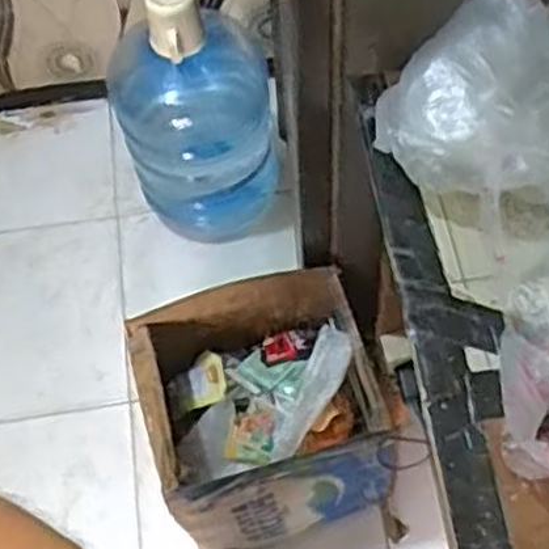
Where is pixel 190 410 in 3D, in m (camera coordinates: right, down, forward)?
(-0.126, 0.206, 1.332)

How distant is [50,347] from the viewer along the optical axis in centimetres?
161.6

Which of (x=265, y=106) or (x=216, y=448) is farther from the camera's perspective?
(x=265, y=106)

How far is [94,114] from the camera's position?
182.1 centimetres

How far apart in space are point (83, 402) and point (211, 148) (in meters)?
0.490

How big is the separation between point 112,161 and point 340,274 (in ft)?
2.216

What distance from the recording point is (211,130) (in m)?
1.558

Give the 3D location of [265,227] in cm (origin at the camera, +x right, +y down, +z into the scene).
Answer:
(-1.6, -8.6, 163.2)

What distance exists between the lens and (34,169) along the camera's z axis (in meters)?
1.797

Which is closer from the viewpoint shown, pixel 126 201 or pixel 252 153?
pixel 252 153

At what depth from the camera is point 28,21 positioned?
1697 mm

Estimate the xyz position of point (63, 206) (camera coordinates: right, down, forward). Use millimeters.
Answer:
(-408, -131, 1755)

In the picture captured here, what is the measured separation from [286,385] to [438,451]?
0.622 meters

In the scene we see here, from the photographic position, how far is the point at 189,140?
149.2 cm

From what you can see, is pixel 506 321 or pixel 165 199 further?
pixel 165 199

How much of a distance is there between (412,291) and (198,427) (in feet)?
2.063

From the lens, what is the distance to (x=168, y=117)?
146.0 cm

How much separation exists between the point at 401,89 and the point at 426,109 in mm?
38

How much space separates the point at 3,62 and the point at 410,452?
1128 mm

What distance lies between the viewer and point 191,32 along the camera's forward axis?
1349 millimetres

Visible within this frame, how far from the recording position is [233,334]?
4.467ft

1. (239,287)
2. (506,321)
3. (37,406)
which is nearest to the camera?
(506,321)

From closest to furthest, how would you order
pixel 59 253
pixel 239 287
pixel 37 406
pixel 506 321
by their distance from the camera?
pixel 506 321 → pixel 239 287 → pixel 37 406 → pixel 59 253
